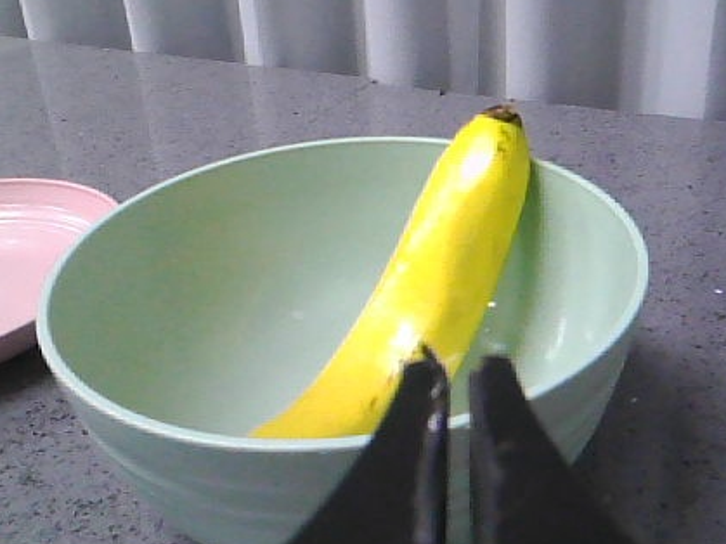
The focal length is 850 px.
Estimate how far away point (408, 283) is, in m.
0.315
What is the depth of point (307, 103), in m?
0.712
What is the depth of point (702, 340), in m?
0.393
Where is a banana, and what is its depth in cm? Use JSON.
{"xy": [432, 293], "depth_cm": 31.3}
